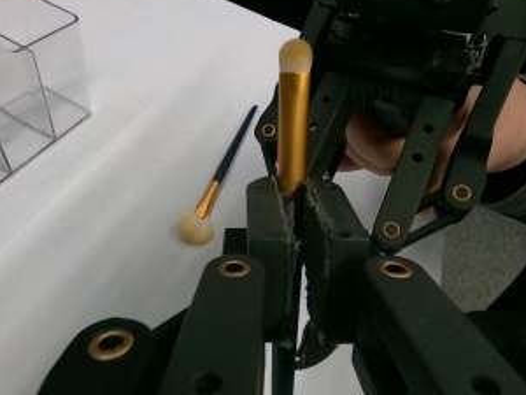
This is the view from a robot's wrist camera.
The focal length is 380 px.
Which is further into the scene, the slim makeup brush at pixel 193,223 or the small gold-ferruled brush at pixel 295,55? slim makeup brush
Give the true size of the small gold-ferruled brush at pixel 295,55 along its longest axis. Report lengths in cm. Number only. 3.7
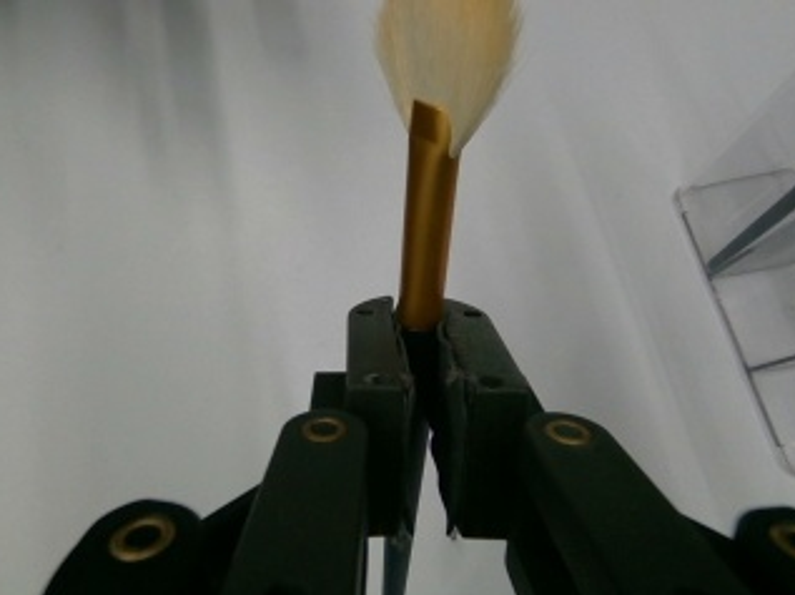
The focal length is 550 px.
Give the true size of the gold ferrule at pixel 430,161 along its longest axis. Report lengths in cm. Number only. 3.9
